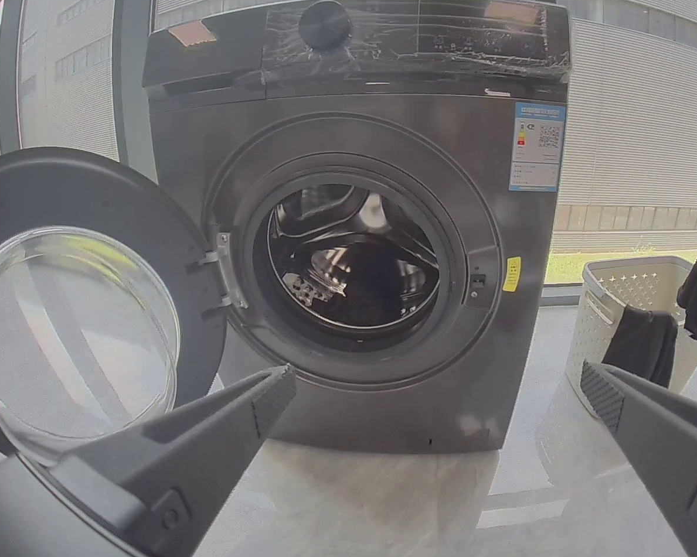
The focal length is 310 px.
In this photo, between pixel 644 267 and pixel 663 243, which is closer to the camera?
pixel 644 267

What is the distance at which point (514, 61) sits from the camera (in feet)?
0.80

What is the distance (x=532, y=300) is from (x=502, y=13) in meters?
0.39

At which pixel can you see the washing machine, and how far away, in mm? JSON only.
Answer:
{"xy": [373, 116], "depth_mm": 325}

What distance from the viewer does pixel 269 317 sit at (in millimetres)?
529

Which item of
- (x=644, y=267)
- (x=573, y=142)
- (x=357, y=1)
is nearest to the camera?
(x=357, y=1)

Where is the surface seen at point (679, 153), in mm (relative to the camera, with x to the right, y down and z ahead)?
(1249, -428, 652)

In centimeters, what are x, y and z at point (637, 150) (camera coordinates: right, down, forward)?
(102.9, -43.1, 70.8)

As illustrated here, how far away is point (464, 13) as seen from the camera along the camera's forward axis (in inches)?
9.42

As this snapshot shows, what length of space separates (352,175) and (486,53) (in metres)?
0.22

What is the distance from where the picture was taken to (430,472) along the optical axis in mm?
620

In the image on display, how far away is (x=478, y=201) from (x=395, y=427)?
0.48 m

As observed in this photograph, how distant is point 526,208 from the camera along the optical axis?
1.097 feet

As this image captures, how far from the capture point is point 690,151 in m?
0.63

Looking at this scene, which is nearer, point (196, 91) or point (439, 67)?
point (439, 67)

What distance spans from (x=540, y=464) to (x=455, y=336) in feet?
1.41

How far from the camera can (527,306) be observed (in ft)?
1.33

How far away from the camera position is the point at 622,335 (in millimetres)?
453
